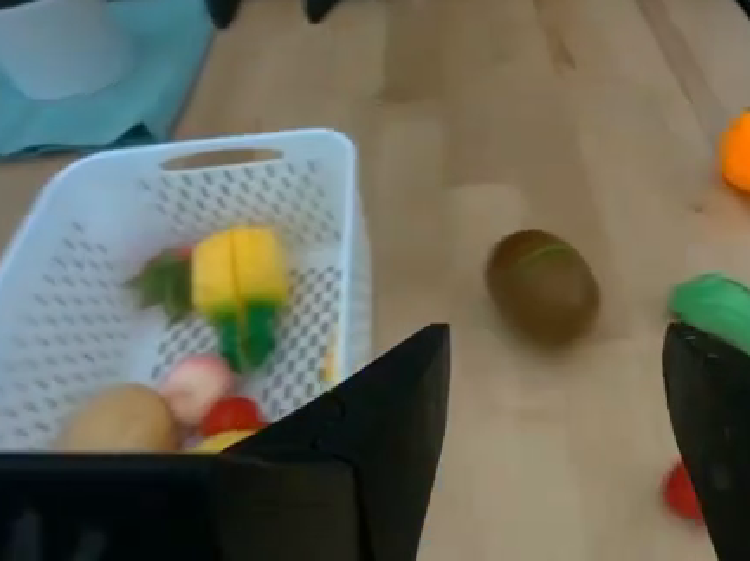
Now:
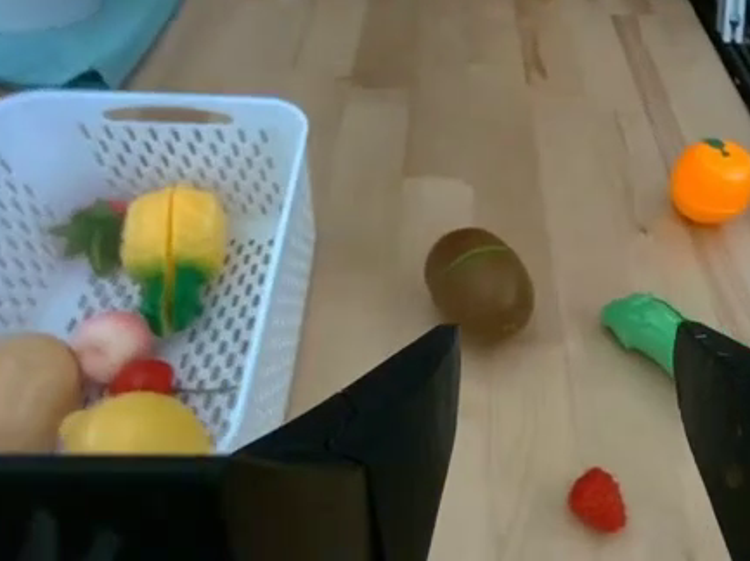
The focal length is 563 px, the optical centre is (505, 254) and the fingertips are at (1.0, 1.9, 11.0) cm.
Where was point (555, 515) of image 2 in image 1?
[651, 507]
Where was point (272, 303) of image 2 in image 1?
[342, 330]
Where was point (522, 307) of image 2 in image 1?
[589, 304]
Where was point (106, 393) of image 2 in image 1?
[198, 435]
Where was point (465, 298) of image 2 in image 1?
[531, 302]
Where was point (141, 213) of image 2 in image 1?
[205, 257]
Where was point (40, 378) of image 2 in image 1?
[135, 427]
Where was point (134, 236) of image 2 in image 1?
[202, 280]
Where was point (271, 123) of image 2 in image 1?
[317, 153]
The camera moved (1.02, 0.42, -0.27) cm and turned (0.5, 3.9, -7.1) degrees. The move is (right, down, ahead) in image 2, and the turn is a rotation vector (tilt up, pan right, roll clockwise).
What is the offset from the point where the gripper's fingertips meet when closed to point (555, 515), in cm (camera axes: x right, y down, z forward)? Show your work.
Same point in image 1: (651, 507)
Lens distortion: small
With the camera's turn undone = (651, 507) rotated by (-0.5, -3.9, 7.1) degrees = (579, 523)
Shift in x = 579 − 555 = 24 px
Pixels from centre = 579 − 505 = 74 px
Depth = (focal length × move right − pixels from centre × move ahead) ÷ shift = (563 × 1.02 − 74 × (-0.27)) ÷ 24 = (574.26 − (-19.98)) ÷ 24 = 594.24 ÷ 24 = 24.8 cm
Right of the camera = (x − centre x) × depth ÷ focal length = (555 − 505) × 24.8 ÷ 563 = 2.2 cm
Down from the camera = (y − centre y) × depth ÷ focal length = (515 − 254) × 24.8 ÷ 563 = 11.5 cm
Offset = (right, down, depth) − fingertips = (2.2, 11.5, 24.8) − (1.0, 1.9, 11.0) = (1.2, 9.6, 13.8) cm
Between the fingers? no
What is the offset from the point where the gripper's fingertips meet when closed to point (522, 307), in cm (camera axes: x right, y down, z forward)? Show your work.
Same point in image 1: (589, 304)
Lens distortion: small
With the camera's turn undone = (589, 304) rotated by (-0.5, -3.9, 7.1) degrees = (543, 316)
Shift in x = 543 − 522 = 21 px
Pixels from centre = 543 − 505 = 38 px
Depth = (focal length × move right − pixels from centre × move ahead) ÷ shift = (563 × 1.02 − 38 × (-0.27)) ÷ 21 = (574.26 − (-10.26)) ÷ 21 = 584.52 ÷ 21 = 27.8 cm
Right of the camera = (x − centre x) × depth ÷ focal length = (522 − 505) × 27.8 ÷ 563 = 0.8 cm
Down from the camera = (y − centre y) × depth ÷ focal length = (307 − 254) × 27.8 ÷ 563 = 2.6 cm
Offset = (right, down, depth) − fingertips = (0.8, 2.6, 27.8) − (1.0, 1.9, 11.0) = (-0.2, 0.7, 16.8) cm
Between the fingers? no
